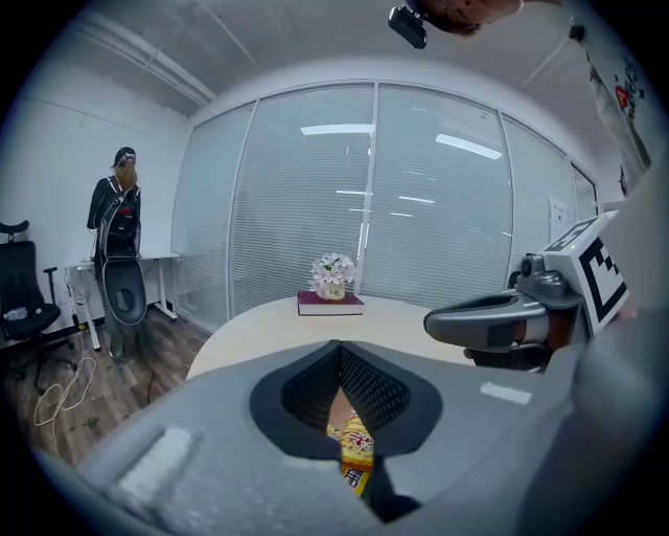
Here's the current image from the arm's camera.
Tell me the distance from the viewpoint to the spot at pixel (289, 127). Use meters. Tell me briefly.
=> From where the picture was taken, the spot at pixel (289, 127) is about 0.97 meters away.
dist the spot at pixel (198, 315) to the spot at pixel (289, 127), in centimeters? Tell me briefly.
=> Between the spot at pixel (198, 315) and the spot at pixel (289, 127), the distance is 199 centimeters.
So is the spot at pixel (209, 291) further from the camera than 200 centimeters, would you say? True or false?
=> False
